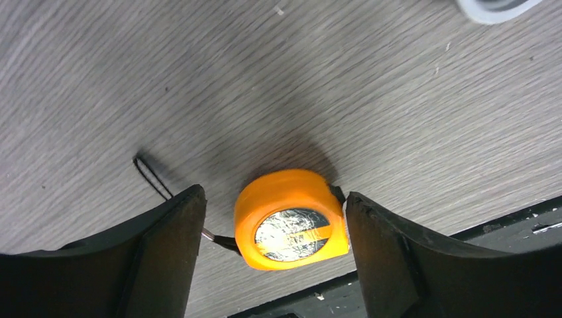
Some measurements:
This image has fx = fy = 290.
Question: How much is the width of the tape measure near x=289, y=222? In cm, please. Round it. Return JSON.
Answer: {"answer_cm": 5}

